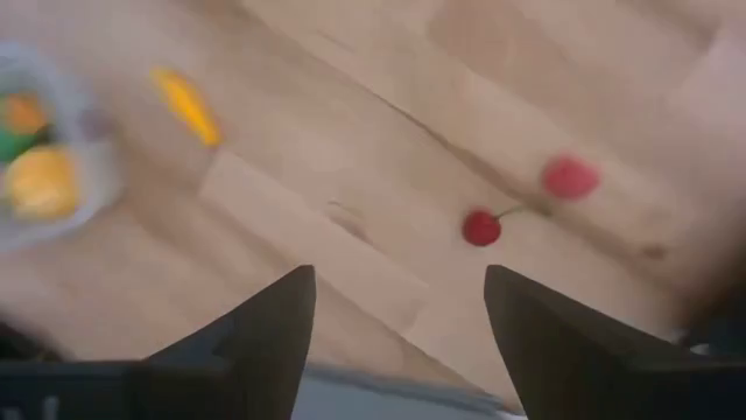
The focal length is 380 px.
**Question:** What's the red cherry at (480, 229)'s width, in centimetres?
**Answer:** 2.6

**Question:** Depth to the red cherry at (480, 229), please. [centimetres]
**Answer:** 26.0

